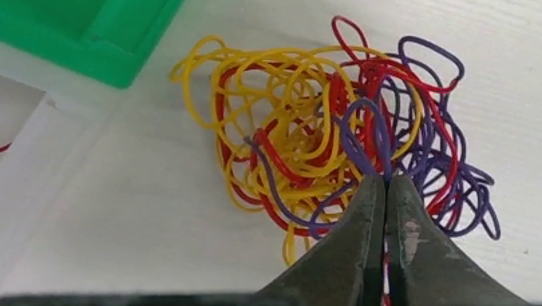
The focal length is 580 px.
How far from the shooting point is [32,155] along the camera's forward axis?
252 millimetres

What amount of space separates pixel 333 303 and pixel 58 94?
19.1 cm

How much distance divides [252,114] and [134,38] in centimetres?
6.4

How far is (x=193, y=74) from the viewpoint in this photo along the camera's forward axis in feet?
0.94

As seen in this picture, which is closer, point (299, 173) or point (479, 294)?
point (479, 294)

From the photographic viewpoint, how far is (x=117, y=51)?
0.24 meters

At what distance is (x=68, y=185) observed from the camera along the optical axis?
0.29 meters

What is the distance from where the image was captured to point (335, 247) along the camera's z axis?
0.317 feet

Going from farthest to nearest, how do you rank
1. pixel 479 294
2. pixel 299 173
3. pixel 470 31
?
pixel 470 31 > pixel 299 173 > pixel 479 294

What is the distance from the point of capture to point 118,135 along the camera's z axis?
29.1 cm

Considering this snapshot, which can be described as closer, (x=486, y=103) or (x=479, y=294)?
(x=479, y=294)

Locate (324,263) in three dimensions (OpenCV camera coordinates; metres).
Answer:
(0.008, 0.017, 0.090)

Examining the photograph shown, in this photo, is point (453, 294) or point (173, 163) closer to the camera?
point (453, 294)

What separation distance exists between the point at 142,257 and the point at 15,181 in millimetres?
71

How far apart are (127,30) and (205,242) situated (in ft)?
0.36

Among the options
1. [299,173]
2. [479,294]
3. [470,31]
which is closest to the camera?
[479,294]

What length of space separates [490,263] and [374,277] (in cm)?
24.1

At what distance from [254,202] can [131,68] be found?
0.09 metres

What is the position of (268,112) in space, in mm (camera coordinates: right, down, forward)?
(0, -19, 280)

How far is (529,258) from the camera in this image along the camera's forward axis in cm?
30.0

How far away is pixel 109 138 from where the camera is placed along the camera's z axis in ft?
0.95

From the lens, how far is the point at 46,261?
0.30m

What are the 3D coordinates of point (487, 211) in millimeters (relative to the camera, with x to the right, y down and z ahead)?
(115, 32, 294)
